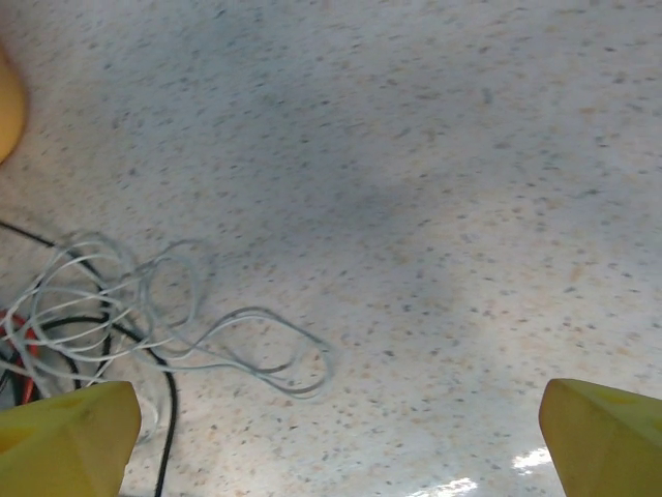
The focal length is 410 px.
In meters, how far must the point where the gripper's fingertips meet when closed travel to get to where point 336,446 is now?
0.114

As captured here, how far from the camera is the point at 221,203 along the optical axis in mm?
214

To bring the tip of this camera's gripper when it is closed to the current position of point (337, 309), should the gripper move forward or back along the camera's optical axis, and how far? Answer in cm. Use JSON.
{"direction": "forward", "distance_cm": 10.5}

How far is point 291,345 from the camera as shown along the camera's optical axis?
0.200m

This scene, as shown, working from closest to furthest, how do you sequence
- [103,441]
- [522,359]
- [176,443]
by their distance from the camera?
[103,441] < [522,359] < [176,443]

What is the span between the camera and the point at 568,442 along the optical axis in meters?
0.084

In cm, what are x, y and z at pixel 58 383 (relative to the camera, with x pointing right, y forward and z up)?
(-15.1, 22.1, -7.2)

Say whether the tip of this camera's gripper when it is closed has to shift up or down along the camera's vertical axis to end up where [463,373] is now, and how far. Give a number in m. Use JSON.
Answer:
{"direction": "down", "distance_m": 0.021}

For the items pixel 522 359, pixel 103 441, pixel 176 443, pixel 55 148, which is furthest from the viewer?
pixel 55 148

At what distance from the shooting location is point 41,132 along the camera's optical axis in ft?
0.781

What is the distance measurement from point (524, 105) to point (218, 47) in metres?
0.164

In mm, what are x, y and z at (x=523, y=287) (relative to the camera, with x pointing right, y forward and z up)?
(87, 184, -16)

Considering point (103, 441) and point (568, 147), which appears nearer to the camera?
point (103, 441)

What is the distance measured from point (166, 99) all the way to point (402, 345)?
7.24 inches

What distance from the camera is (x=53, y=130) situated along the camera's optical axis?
23.7cm

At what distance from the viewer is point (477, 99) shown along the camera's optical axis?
195 mm

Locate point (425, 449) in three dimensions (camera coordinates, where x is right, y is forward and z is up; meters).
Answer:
(0.043, 0.184, -0.090)

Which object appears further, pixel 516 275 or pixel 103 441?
pixel 516 275

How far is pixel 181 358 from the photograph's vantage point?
0.206 metres

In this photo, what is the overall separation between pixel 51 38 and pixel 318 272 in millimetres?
219

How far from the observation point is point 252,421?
20.0 centimetres

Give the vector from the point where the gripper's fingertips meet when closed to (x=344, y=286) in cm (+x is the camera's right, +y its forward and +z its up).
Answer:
(0.5, 10.5, 1.8)

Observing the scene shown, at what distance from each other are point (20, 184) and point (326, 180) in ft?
0.606

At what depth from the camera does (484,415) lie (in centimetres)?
18.1

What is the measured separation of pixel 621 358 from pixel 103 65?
0.308 m

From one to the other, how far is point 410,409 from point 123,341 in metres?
0.153

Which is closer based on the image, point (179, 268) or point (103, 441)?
point (103, 441)
